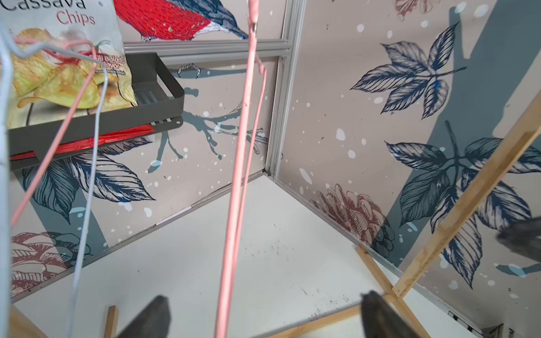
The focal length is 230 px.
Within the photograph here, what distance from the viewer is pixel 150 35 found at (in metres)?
0.46

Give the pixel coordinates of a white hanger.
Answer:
[2, 149]

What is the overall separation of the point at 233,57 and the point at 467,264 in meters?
0.71

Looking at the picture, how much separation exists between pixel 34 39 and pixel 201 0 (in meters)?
0.32

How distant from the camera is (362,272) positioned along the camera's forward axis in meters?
0.60

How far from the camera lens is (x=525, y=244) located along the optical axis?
13.3cm

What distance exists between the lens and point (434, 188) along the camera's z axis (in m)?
0.56

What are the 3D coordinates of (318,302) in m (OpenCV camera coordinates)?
(0.107, 0.282, 0.525)

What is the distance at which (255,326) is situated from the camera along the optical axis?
467mm

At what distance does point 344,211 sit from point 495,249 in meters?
0.35

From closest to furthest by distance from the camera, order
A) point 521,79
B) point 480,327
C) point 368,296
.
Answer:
point 368,296
point 521,79
point 480,327

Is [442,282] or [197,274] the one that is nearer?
[197,274]

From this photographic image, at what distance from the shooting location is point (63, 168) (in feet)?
1.50

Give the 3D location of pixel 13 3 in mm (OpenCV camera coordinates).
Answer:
(-305, -183, 264)

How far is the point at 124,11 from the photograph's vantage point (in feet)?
1.35

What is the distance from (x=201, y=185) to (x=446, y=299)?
742mm

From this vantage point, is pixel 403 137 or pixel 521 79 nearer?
pixel 521 79

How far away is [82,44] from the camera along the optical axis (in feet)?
0.98
